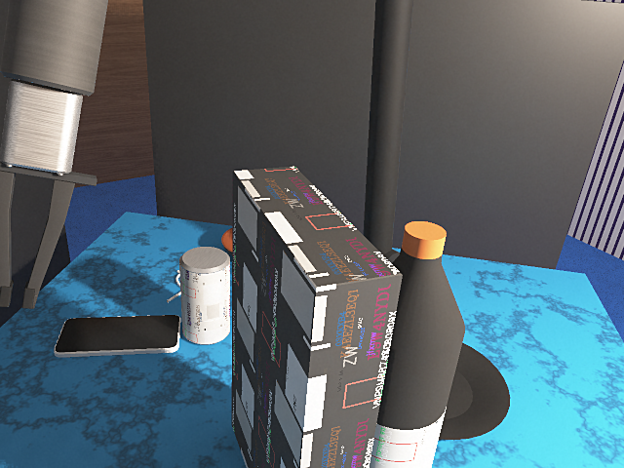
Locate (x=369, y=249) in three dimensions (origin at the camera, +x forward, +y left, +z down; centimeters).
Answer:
(37.0, -3.8, 1.0)

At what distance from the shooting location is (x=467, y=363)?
0.73m

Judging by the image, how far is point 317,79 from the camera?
107.7cm

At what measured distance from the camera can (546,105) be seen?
3.397ft

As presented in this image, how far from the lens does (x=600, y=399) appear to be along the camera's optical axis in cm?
70.7

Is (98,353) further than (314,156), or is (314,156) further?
(314,156)

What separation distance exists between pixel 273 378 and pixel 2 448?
34.6cm

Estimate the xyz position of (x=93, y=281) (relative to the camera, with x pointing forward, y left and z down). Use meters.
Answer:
(0.858, 0.347, 0.075)

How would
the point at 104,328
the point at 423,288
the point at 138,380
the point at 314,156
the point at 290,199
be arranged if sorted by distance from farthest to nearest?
1. the point at 314,156
2. the point at 104,328
3. the point at 138,380
4. the point at 290,199
5. the point at 423,288

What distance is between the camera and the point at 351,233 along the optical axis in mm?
388

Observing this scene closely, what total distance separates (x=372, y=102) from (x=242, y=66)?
1.706 feet

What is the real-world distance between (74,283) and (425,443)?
2.038 ft

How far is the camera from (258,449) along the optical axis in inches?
20.08

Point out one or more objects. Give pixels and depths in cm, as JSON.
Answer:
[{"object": "box", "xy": [305, 326], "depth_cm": 34.8}, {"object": "bottle", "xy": [418, 354], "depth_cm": 39.9}, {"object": "can", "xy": [205, 294], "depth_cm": 70.0}, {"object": "phone", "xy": [118, 335], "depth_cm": 73.3}]

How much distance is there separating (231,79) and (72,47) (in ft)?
2.47

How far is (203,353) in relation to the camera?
72.7cm

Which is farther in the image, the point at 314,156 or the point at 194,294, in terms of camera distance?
the point at 314,156

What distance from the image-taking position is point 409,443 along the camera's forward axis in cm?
44.2
